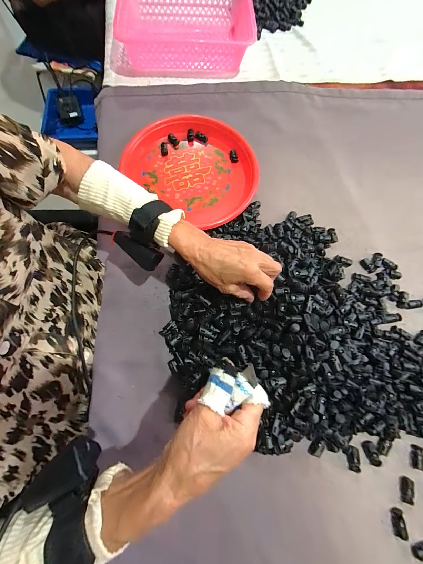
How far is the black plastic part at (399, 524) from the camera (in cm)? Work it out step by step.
Opposite edges: (395, 507), (401, 540)
Real span ~ 4.2 cm
Span in the image = sqrt((401 - 395)**2 + (540 - 507)**2) = 34 px
Focal length ~ 240 px
Distance = focal length * real span / span in the image = 240 * 4.2 / 34 = 29.6 cm
